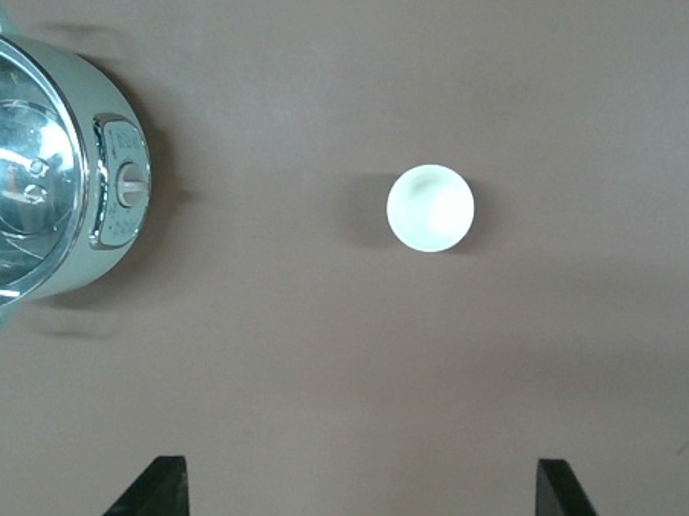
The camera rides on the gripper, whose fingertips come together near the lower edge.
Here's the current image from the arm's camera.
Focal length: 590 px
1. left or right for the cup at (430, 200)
right
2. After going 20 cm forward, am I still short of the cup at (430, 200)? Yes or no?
Yes.
